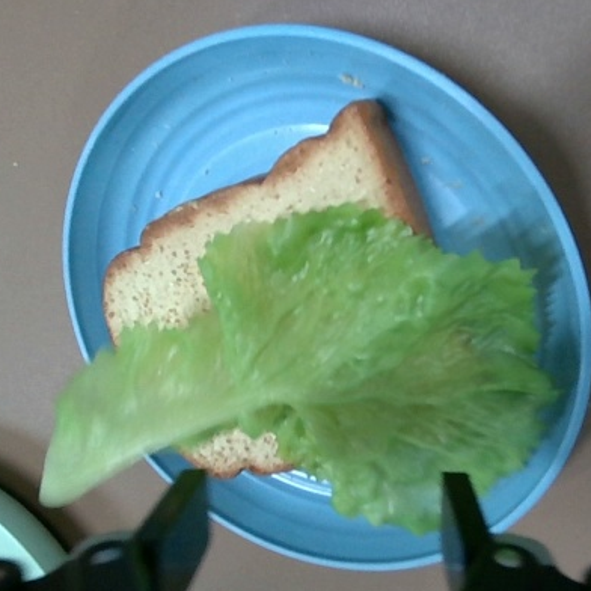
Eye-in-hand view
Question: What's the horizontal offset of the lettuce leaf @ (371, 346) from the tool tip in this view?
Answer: 0.012 metres to the right

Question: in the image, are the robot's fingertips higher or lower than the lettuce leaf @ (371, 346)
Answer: lower

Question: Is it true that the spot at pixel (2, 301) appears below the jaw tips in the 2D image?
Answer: no

